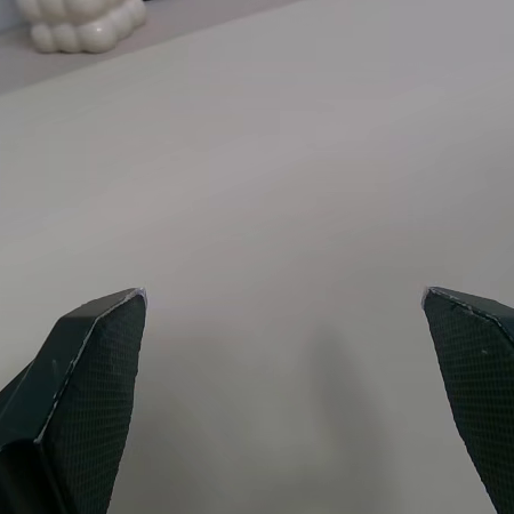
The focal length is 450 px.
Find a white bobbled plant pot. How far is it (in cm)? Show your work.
Position in the image: (81, 18)
Endpoints: (27, 21), (145, 21)
Size in pixels = 145 − 27 = 118 px
Actual size ≈ 10.8 cm
Distance from the camera = focal length × actual size ÷ size in pixels = 450 × 10.8 ÷ 118 = 41.2 cm
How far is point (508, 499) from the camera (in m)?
0.07
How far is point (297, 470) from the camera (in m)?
0.12
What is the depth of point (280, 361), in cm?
14.5
